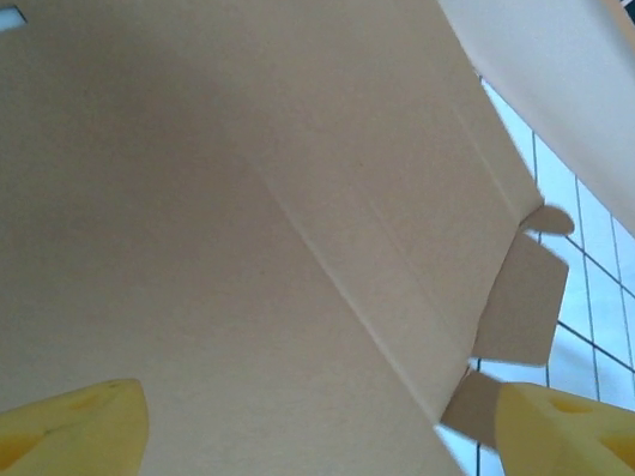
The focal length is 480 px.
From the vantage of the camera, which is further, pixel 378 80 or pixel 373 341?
pixel 378 80

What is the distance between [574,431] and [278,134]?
0.678 ft

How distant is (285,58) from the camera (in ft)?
0.882

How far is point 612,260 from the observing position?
0.558 metres

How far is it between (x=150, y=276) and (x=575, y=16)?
0.422 meters

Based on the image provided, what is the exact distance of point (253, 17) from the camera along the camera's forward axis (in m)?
0.260

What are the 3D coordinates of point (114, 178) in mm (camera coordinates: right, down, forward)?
(-80, -24, 186)

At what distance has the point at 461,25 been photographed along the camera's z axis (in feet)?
1.411

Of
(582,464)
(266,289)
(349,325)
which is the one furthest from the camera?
(349,325)

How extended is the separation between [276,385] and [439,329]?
0.132 meters

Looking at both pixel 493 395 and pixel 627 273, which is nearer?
pixel 493 395

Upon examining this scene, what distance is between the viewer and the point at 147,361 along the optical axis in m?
0.178

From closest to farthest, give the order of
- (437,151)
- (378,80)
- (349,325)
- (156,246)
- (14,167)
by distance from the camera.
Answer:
(14,167) < (156,246) < (349,325) < (378,80) < (437,151)

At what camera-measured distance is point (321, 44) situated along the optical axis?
11.55 inches

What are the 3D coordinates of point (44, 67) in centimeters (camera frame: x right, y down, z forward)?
(-10.4, -6.5, 17.8)

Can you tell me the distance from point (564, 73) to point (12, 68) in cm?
47.0

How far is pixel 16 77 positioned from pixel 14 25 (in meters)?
0.021

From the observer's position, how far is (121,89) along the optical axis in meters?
0.197

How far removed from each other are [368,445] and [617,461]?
19.2 centimetres

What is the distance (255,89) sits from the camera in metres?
0.248

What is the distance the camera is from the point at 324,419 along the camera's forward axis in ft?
0.739

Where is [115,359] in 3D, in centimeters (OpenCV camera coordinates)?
(-7.3, 4.4, 17.0)

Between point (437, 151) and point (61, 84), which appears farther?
point (437, 151)
